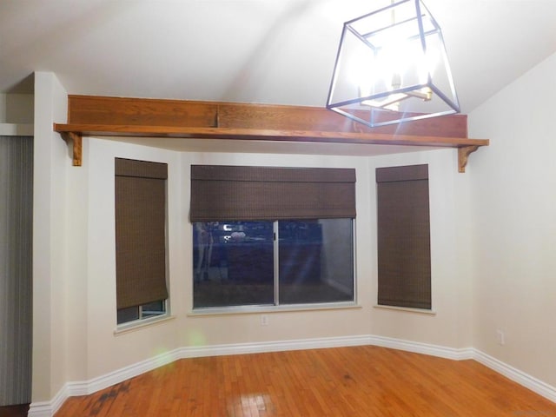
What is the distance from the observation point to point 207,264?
12.2 ft

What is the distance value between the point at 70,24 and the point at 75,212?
1.46 m

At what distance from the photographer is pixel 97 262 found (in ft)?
9.48

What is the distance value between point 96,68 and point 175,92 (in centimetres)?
61

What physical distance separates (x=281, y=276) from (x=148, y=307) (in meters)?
1.50

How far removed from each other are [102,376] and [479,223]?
12.9 ft

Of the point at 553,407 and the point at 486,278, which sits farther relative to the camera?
the point at 486,278

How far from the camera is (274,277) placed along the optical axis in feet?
12.5

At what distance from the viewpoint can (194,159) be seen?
354cm

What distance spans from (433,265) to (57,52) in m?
3.89

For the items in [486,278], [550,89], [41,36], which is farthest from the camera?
[486,278]

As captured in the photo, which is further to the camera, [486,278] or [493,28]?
[486,278]

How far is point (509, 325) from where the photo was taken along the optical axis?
119 inches

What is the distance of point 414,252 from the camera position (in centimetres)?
360

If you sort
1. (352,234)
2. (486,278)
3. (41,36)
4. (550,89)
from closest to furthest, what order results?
(41,36), (550,89), (486,278), (352,234)

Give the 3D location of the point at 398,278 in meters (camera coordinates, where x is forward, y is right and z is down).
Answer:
(3.69, 1.37, 0.80)

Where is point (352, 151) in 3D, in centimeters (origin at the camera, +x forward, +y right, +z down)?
(364, 83, -64)

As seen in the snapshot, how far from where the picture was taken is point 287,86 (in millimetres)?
2852

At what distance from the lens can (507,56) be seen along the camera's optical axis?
2607 mm

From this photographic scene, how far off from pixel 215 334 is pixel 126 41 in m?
2.88

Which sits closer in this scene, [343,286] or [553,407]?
[553,407]

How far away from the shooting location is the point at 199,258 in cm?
369

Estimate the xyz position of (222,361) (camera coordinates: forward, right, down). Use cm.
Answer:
(339, -58, 160)
